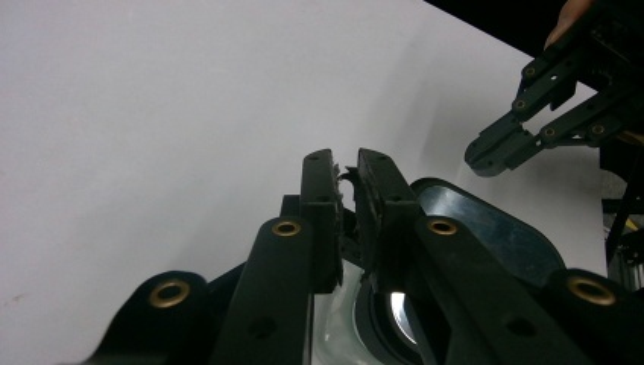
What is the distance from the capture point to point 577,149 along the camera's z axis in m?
0.33

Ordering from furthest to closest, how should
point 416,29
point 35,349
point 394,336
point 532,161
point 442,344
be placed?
point 416,29, point 532,161, point 35,349, point 394,336, point 442,344

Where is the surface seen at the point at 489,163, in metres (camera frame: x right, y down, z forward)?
(0.112, -0.013, 0.219)

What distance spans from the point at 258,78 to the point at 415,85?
5.94 inches

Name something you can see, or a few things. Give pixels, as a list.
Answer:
- glossy lid [494,234]

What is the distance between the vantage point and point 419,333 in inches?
2.82

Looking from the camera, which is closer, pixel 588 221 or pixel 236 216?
pixel 236 216

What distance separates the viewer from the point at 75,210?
177mm

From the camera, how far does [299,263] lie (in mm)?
64

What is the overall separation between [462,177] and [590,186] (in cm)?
14.2

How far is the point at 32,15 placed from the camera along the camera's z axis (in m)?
0.24

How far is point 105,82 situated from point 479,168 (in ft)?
0.86

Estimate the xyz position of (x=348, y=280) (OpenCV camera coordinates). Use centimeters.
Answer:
(1.6, 5.8, 19.7)

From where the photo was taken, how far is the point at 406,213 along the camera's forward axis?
3.20 inches

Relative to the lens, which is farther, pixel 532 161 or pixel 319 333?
pixel 532 161

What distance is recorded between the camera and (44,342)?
14.5 centimetres

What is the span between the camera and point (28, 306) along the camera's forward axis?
0.15 metres

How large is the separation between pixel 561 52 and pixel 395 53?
0.545 feet
